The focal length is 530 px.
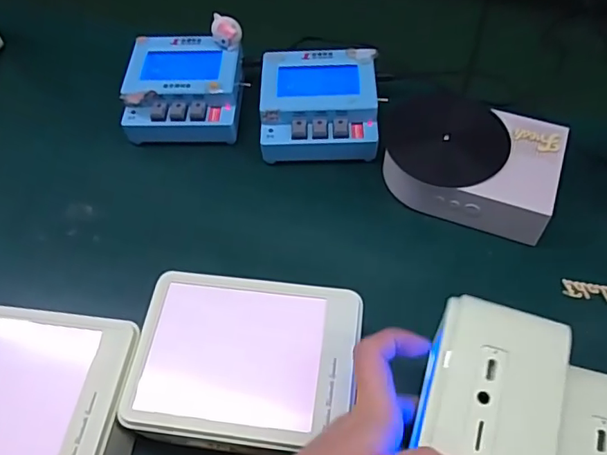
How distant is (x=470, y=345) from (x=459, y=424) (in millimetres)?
34

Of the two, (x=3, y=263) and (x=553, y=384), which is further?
(x=3, y=263)

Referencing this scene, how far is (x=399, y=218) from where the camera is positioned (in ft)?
1.465

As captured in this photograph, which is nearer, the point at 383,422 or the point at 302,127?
the point at 383,422

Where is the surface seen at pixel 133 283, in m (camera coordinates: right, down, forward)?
(-0.136, 0.045, 0.422)

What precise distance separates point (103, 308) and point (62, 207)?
109 mm

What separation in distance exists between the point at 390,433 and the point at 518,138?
277 mm

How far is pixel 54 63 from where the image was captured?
0.589 meters

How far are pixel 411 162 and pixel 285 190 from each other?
114 mm

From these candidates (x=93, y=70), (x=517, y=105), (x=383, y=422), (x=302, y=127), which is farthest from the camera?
(x=93, y=70)

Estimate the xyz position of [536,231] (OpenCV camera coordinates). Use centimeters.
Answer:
(17.4, 0.3, 39.3)

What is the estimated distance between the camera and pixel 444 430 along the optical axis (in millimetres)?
222

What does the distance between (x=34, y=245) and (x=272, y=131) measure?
22.0 centimetres

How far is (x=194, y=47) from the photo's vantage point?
1.631 feet

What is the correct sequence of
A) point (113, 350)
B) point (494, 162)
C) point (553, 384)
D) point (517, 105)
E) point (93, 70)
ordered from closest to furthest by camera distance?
point (553, 384)
point (113, 350)
point (494, 162)
point (517, 105)
point (93, 70)

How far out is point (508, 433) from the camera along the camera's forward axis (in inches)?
8.58

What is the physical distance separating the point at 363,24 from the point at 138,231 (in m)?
0.408

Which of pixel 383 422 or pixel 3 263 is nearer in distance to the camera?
pixel 383 422

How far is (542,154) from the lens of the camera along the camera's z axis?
411 mm

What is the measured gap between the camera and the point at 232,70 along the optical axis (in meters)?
0.478

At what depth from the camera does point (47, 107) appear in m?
0.536

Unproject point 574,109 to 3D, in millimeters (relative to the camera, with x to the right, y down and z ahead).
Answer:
(254, -111, 492)

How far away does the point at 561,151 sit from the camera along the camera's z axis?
16.20 inches
